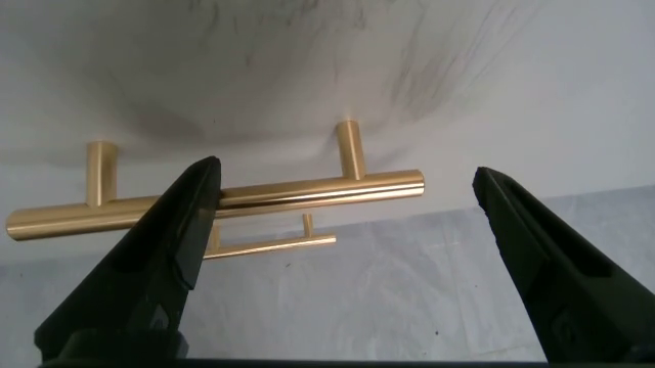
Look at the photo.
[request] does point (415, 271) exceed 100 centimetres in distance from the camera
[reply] no
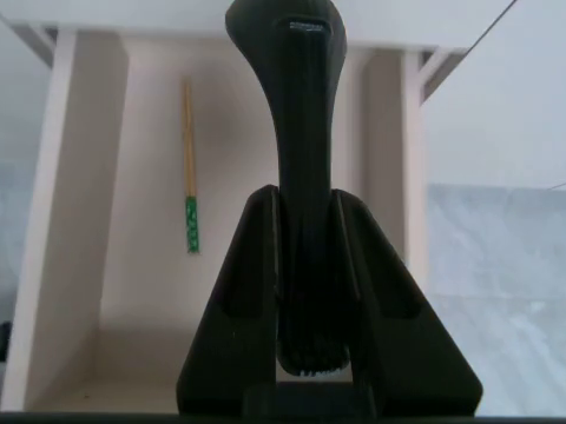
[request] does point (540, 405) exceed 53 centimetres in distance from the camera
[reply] yes
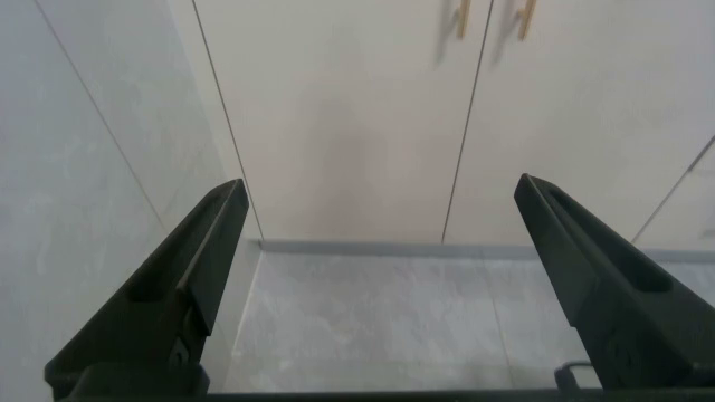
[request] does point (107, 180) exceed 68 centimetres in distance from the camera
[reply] no
